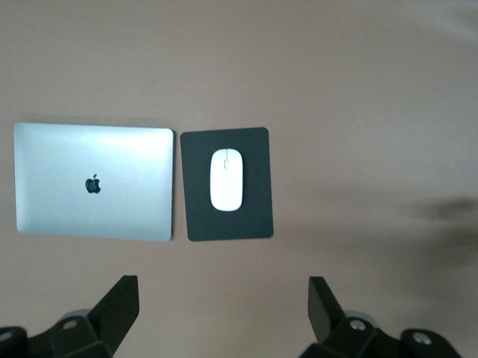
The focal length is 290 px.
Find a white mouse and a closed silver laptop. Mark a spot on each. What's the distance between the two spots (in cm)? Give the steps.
White mouse: pixel (226, 179), depth ≈ 52.6 cm
Closed silver laptop: pixel (93, 181), depth ≈ 54.7 cm
Offset in the image plane ≈ 25.4 cm
Depth offset = 54.7 - 52.6 = 2.1 cm
Distance = sqrt(offset in the image plane^2 + depth offset^2) = sqrt(25.4^2 + 2.1^2) = 25.5 cm
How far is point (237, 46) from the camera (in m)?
0.522
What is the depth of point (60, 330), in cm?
10.1
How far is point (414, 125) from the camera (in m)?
0.524
